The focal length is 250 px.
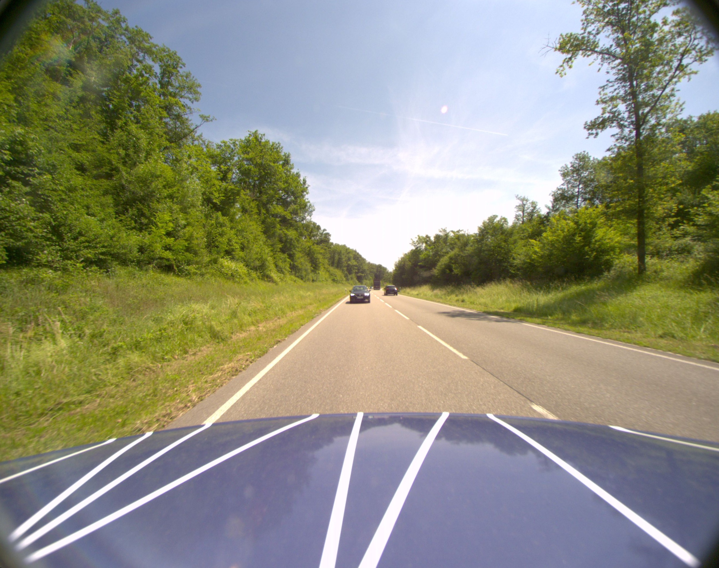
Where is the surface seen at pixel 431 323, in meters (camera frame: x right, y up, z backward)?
(2.93, -1.52, -10.47)

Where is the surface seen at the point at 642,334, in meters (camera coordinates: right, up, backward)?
(8.54, -1.46, -7.66)

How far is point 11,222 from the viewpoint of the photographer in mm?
6817

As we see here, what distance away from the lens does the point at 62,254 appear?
838cm

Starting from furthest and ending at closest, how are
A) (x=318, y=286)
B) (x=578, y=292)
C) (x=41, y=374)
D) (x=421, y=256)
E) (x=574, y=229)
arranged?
(x=421, y=256) → (x=318, y=286) → (x=574, y=229) → (x=578, y=292) → (x=41, y=374)

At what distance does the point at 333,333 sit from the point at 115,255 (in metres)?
9.67

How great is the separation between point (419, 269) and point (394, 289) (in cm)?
2069

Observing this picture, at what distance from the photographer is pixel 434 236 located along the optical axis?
50.8 metres

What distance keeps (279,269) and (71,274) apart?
23544 millimetres

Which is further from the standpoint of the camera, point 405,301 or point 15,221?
point 405,301

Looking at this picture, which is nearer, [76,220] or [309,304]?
[76,220]

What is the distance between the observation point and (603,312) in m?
10.6

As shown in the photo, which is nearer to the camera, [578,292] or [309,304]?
[578,292]

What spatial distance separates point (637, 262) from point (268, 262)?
28.3m

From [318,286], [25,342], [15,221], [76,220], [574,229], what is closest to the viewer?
[25,342]

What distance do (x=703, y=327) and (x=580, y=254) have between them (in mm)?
9564

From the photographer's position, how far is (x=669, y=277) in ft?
38.8

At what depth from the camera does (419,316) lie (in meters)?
12.7

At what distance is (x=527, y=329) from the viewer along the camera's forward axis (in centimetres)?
885

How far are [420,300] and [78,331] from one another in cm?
2284

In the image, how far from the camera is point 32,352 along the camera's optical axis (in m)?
4.76

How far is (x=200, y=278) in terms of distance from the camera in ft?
50.7

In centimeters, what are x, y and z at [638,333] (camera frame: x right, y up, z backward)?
(858, -144, -779)
